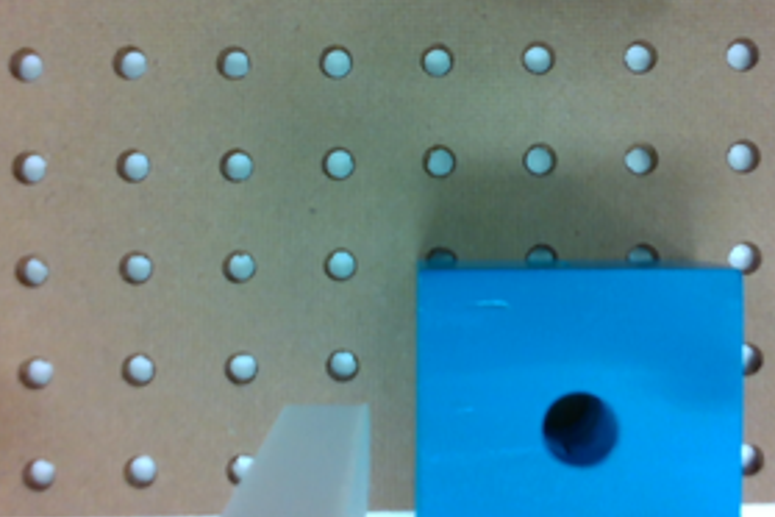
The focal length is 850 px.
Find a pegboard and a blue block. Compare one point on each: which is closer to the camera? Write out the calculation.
Pegboard: pixel (384, 9), depth ~ 21.1 cm
Blue block: pixel (579, 390), depth ~ 18.3 cm
Compare the depths: 18.3 < 21.1
Answer: blue block
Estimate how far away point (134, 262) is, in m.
0.212
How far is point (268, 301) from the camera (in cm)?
21.2
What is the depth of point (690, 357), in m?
0.183
